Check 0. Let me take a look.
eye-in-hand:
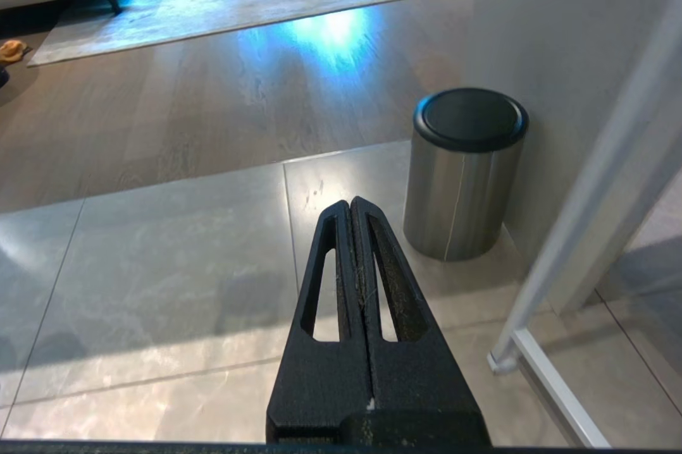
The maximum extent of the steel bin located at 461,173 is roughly 36.1 centimeters.
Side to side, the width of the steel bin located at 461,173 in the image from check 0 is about 19.7 centimeters.
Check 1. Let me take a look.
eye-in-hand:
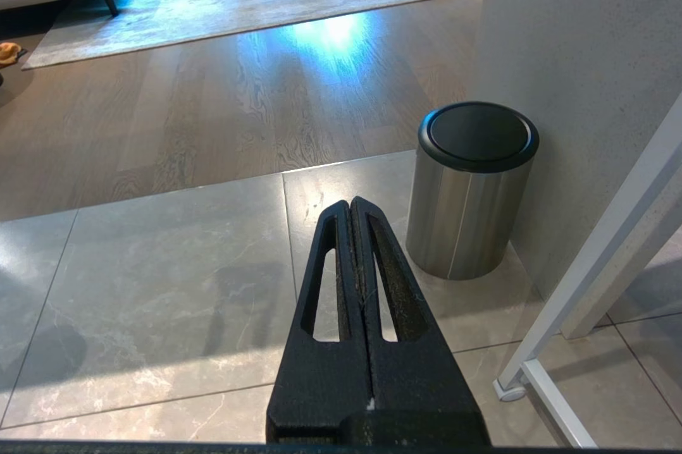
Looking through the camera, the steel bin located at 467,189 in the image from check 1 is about 69.6 centimeters away.
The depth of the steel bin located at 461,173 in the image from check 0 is 73.3 centimeters.
